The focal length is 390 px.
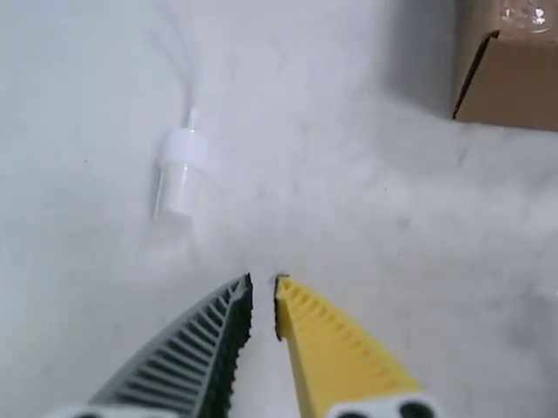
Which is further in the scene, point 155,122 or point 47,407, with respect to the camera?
point 155,122

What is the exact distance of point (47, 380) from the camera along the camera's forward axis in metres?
0.167

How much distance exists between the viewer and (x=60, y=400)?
0.163 metres

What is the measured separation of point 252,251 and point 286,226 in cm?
1.8

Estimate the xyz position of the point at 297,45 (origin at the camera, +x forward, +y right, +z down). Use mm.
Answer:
(222, 10, -92)

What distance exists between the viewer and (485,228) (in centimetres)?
16.3

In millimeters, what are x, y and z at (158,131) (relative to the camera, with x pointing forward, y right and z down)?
(210, -64, -41)

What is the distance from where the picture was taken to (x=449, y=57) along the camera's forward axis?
20.2 centimetres

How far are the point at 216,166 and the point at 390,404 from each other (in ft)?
0.456

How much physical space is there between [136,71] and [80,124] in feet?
0.147

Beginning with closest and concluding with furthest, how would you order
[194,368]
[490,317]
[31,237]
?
1. [194,368]
2. [490,317]
3. [31,237]

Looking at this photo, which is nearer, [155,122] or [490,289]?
[490,289]

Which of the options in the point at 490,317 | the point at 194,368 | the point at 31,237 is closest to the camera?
the point at 194,368

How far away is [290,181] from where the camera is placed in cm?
18.2

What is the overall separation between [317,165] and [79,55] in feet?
0.575

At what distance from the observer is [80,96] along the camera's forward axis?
0.757ft

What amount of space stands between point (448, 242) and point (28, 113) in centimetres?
23.8

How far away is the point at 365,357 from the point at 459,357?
7.2 cm

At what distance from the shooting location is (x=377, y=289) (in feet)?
0.518

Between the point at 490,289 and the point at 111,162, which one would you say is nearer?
the point at 490,289

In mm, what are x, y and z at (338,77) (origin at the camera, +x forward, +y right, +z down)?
(204, 31, -68)

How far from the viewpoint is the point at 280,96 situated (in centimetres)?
20.4

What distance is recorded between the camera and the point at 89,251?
18.7 centimetres
